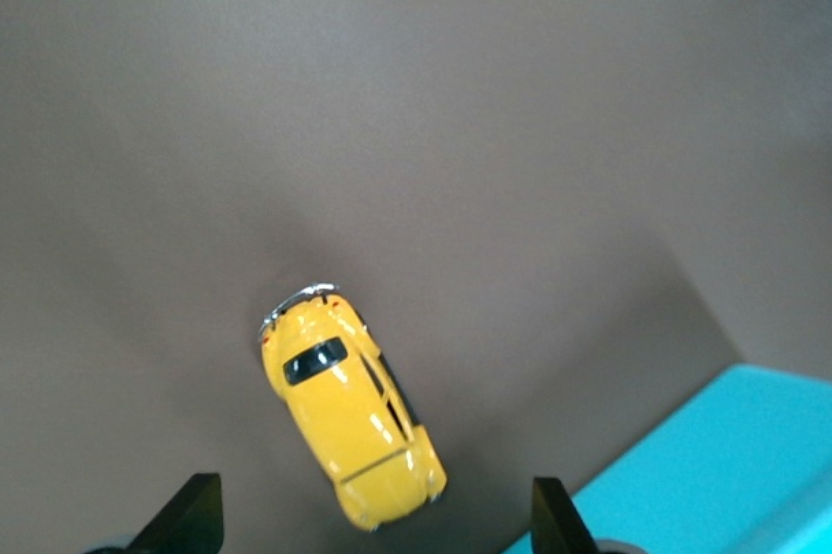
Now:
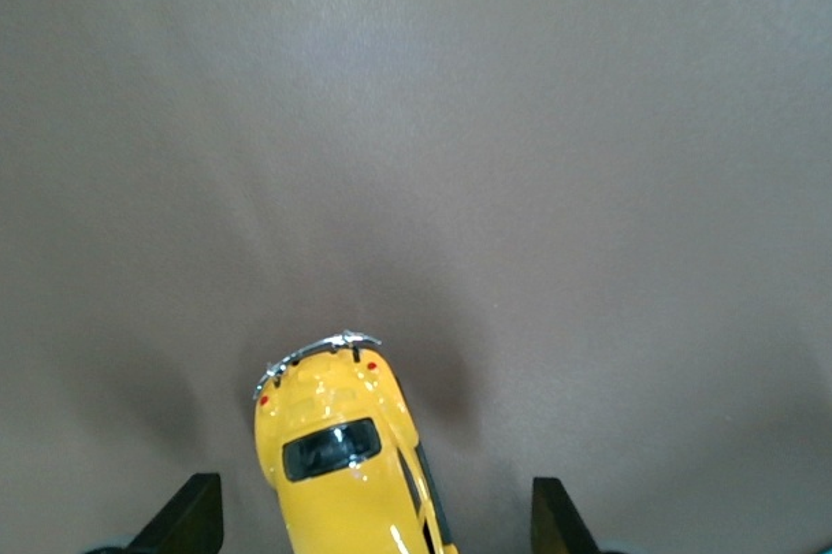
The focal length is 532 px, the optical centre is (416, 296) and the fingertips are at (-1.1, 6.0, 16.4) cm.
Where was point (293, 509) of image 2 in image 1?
[295, 403]
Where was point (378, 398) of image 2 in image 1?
[342, 324]
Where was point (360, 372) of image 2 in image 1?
[328, 310]
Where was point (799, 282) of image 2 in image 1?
[645, 194]
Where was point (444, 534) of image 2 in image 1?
[410, 416]
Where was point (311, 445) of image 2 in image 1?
[301, 360]
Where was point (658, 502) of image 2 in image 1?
[567, 374]
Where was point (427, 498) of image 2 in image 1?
[390, 388]
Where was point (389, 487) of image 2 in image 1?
[356, 380]
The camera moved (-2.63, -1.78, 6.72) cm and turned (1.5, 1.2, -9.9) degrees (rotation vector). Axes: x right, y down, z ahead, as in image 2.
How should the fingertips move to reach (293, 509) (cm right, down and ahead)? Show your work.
Same point in image 1: (295, 403)
Lens distortion: small
Corrected for the turn = (295, 403) rotated by (-1.5, -1.2, 9.9) degrees = (265, 394)
Disparity in y = 394 - 509 = -115 px
Pixels from centre = 394 - 296 = 98 px
Depth = (focal length * move down - pixels from centre * move ahead) / disparity = (532 * (-1.78) - 98 * 6.72) / (-115) = (-946.96 - 658.56) / (-115) = -1605.52 / (-115) = 14.0 cm
Right of the camera = (x - centre x) * depth / focal length = (293 - 416) * 14.0 / 532 = -3.2 cm
Down from the camera = (y - centre y) * depth / focal length = (509 - 296) * 14.0 / 532 = 5.6 cm
From the fingertips = (right, down, depth) - fingertips = (-3.2, 5.6, 14.0) - (-1.1, 6.0, 16.4) = (-2.1, -0.4, -2.4) cm
Between the fingers? maybe
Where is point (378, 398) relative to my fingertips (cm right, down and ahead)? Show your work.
Same point in image 1: (342, 324)
Lens distortion: small
Corrected for the turn = (342, 324) rotated by (-1.5, -1.2, 9.9) degrees = (326, 324)
Disparity in y = 324 - 398 = -74 px
Pixels from centre = 324 - 296 = 28 px
Depth = (focal length * move down - pixels from centre * move ahead) / disparity = (532 * (-1.78) - 28 * 6.72) / (-74) = (-946.96 - 188.16) / (-74) = -1135.12 / (-74) = 15.3 cm
Right of the camera = (x - centre x) * depth / focal length = (378 - 416) * 15.3 / 532 = -1.1 cm
Down from the camera = (y - centre y) * depth / focal length = (398 - 296) * 15.3 / 532 = 2.9 cm
From the fingertips = (right, down, depth) - fingertips = (-1.1, 2.9, 15.3) - (-1.1, 6.0, 16.4) = (0.0, -3.1, -1.1) cm
Between the fingers? no
